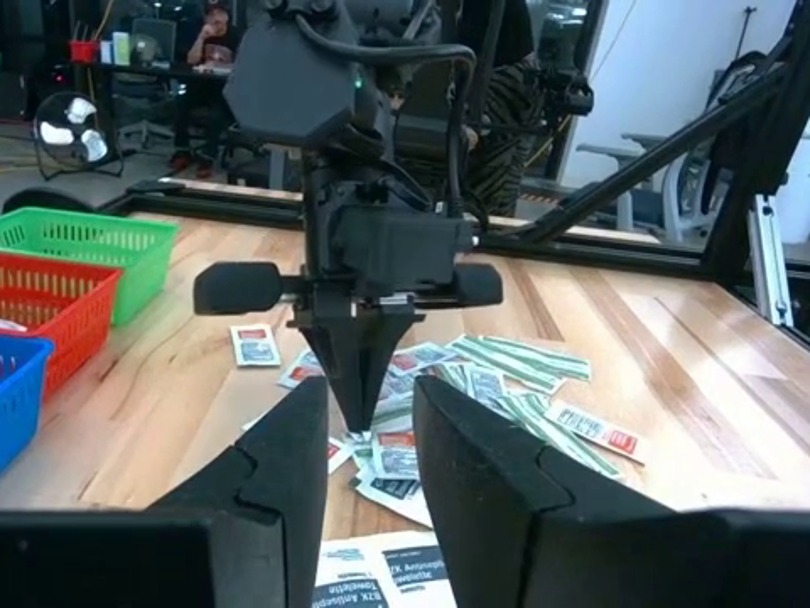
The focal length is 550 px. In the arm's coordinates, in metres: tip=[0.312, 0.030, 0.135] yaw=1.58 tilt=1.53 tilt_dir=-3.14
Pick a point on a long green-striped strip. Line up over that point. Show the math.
Long green-striped strip: pixel (535, 379)
Spot straight below the gripper: below the image
Offset right in the image ≈ 0.155 m
Offset up in the image ≈ 0.268 m
Image right, in the arm's axes = (cos(yaw), sin(yaw)) = (cos(1.58), sin(1.58)) = (-0.009, 1.000)
Image up, in the arm's axes = (-sin(yaw), cos(yaw)) = (-1.000, -0.009)
Move = offset right × image right + offset up × image up = 0.155 × (-0.009, 1.000) + 0.268 × (-1.000, -0.009) = (-0.269, 0.153) m
Goal = tip + move = (0.312, 0.030) + (-0.269, 0.153) = (0.043, 0.183) m
Distance to move = √((-0.269)² + 0.153²) = 0.309 m
Lined up before the move (within 0.02 m)? 0.309 ≥ 0.02, so no
